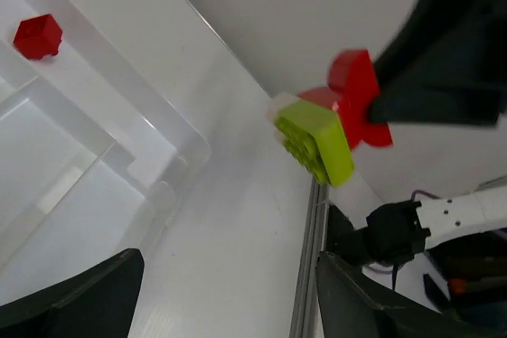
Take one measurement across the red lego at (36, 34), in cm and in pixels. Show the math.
Real span ~ 3.7 cm
Edges: (32, 18), (43, 58)
Span in pixels = sqrt((43 - 32)**2 + (58 - 18)**2) = 41 px
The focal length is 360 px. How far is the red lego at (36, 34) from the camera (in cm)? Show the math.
Depth = focal length * real span / span in pixels = 360 * 3.7 / 41 = 32.5 cm
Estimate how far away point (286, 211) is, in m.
0.566
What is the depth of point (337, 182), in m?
0.185
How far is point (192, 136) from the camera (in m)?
0.414
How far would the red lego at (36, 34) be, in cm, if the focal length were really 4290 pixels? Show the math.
Depth = focal length * real span / span in pixels = 4290 * 3.7 / 41 = 387.1 cm
